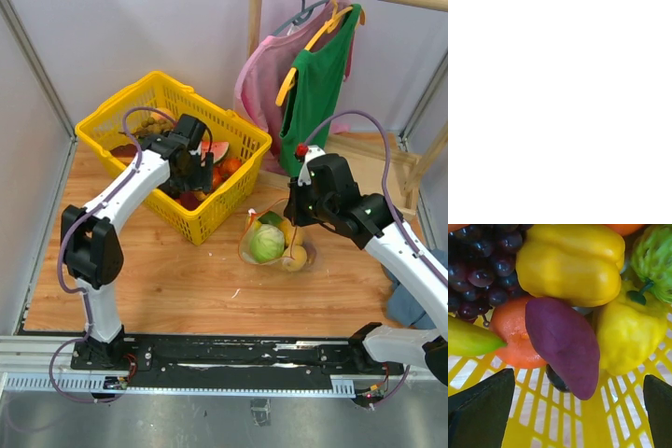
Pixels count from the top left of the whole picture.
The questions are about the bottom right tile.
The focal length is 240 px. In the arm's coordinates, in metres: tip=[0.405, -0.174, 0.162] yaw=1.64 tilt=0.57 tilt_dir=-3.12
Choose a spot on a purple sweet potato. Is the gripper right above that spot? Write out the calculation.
Purple sweet potato: at (564, 344)
Where the gripper would land: (577, 356)
Gap right in the image ≈ -0.010 m
Gap up in the image ≈ 0.009 m
Image right, in the arm's axes = (cos(yaw), sin(yaw)) = (cos(1.64), sin(1.64)) = (-0.069, 0.998)
Image up, in the arm's axes = (-sin(yaw), cos(yaw)) = (-0.998, -0.069)
Move = gap right · image right + gap up · image up = -0.010 · (-0.069, 0.998) + 0.009 · (-0.998, -0.069) = (-0.008, -0.011) m
Goal = tip + move = (0.405, -0.174) + (-0.008, -0.011) = (0.397, -0.185) m
Distance to move = √((-0.008)² + (-0.011)²) = 0.014 m
Lined up (within 0.02 m)? 0.014 < 0.02, so yes
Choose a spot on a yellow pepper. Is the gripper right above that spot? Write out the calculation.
Yellow pepper: at (572, 259)
Where the gripper would land: (577, 356)
Gap right in the image ≈ -0.005 m
Gap up in the image ≈ 0.069 m
Image right, in the arm's axes = (cos(yaw), sin(yaw)) = (cos(1.64), sin(1.64)) = (-0.069, 0.998)
Image up, in the arm's axes = (-sin(yaw), cos(yaw)) = (-0.998, -0.069)
Move = gap right · image right + gap up · image up = -0.005 · (-0.069, 0.998) + 0.069 · (-0.998, -0.069) = (-0.069, -0.010) m
Goal = tip + move = (0.405, -0.174) + (-0.069, -0.010) = (0.336, -0.184) m
Distance to move = √((-0.069)² + (-0.010)²) = 0.070 m
Lined up (within 0.02 m)? 0.070 ≥ 0.02, so no
